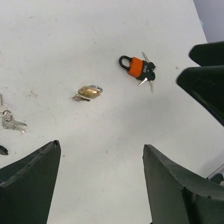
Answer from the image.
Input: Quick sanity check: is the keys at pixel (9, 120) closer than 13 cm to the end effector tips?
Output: no
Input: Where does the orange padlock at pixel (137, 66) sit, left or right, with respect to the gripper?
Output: right
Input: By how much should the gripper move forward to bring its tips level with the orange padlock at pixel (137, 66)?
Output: 34.1 cm
